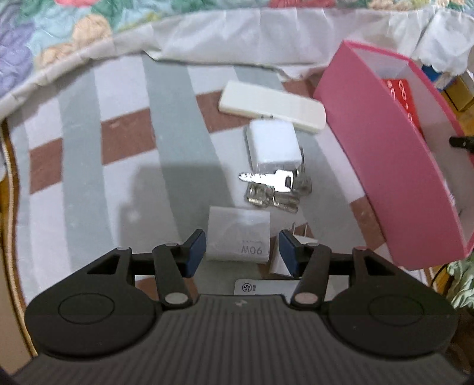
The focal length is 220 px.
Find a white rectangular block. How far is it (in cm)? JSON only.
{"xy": [237, 233], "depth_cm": 19.4}
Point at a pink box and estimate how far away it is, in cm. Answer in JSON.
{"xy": [395, 166], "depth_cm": 19.7}
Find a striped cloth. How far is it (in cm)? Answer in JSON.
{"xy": [126, 150], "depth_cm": 23.6}
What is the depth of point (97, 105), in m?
0.24
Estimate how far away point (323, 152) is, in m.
0.27
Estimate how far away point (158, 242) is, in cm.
20.4
